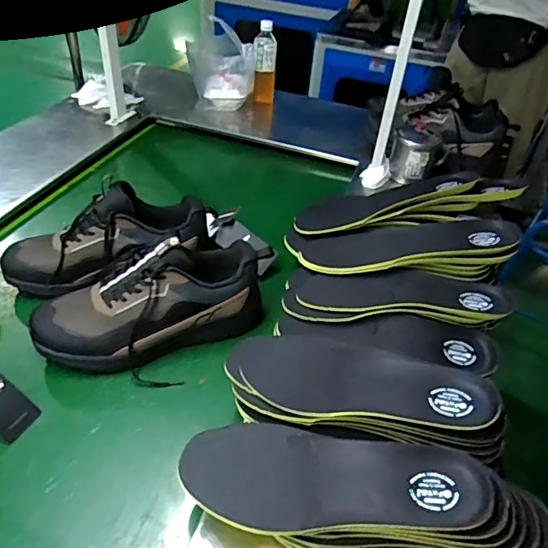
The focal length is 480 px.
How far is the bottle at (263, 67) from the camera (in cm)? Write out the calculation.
Opposite edges: (265, 19), (265, 104)
Actual size parallel to the image plane ≈ 23.2 cm
Apparent size = 104 - 19 = 85 px
Depth = focal length × actual size / apparent size = 480 × 23.2 / 85 = 131.0 cm
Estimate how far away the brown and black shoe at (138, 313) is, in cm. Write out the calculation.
Opposite edges: (33, 344), (257, 276)
Actual size parallel to the image plane ≈ 31.8 cm
Apparent size = √((257 - 33)² + (344 - 276)²) = 234 px
Depth = focal length × actual size / apparent size = 480 × 31.8 / 234 = 65.2 cm
